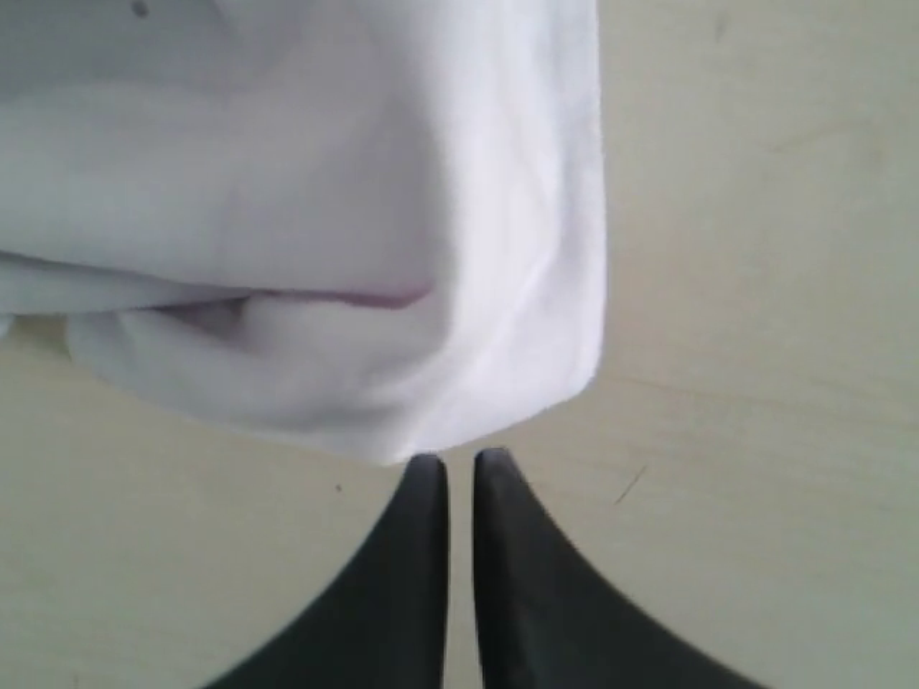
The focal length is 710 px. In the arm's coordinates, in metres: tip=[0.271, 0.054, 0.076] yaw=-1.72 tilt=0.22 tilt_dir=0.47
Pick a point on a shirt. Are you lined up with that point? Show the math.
Shirt: pixel (359, 287)
Where the gripper would land: (485, 391)
Gap right in the picture: about -0.033 m
Gap up in the picture: about 0.027 m
Picture right, in the arm's axes = (cos(yaw), sin(yaw)) = (cos(-1.72), sin(-1.72)) = (-0.149, -0.989)
Picture up, in the arm's axes = (-sin(yaw), cos(yaw)) = (0.989, -0.149)
Move = gap right * picture right + gap up * picture up = -0.033 * (-0.149, -0.989) + 0.027 * (0.989, -0.149) = (0.032, 0.029) m
Target = tip + move = (0.271, 0.054) + (0.032, 0.029) = (0.303, 0.083) m
Distance to move = sqrt(0.032^2 + 0.029^2) = 0.043 m
Lined up (within 0.02 m)? 0.043 >= 0.02, so no
